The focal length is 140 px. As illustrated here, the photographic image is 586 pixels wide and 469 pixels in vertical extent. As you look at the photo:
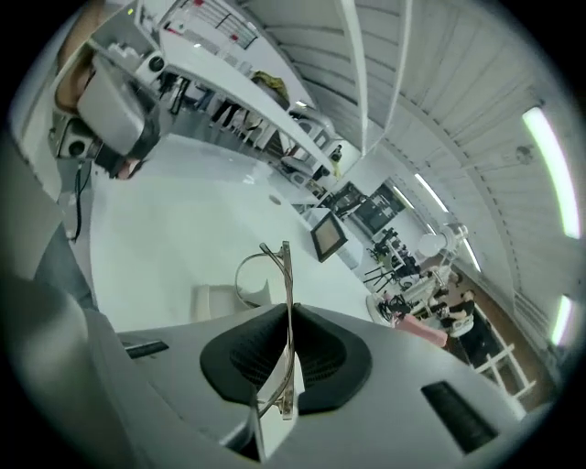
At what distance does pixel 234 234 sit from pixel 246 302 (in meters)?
0.148

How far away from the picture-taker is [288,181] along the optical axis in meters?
1.411

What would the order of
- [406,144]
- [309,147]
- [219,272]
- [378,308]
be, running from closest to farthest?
[219,272] → [378,308] → [309,147] → [406,144]

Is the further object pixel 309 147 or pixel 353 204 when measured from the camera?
pixel 353 204

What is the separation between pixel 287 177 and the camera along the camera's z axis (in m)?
1.412

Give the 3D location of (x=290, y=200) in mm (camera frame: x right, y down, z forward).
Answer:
(-26, -262, 1059)

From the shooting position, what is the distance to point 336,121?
1105 mm

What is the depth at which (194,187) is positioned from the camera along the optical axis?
11.25 inches

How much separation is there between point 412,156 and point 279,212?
401.8 centimetres

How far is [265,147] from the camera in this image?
10.743 ft

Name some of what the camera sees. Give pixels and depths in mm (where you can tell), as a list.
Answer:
- open pale glasses case (215,299)
- white table (174,239): 180 mm

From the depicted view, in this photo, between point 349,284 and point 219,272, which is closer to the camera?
point 219,272

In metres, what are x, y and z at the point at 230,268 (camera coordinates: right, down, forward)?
(-0.108, 0.060, 0.218)

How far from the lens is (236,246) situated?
0.850 ft

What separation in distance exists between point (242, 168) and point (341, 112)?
0.900 m

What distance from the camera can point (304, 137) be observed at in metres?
0.555

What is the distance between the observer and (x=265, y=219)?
0.393 meters

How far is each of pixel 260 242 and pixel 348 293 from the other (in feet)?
1.004
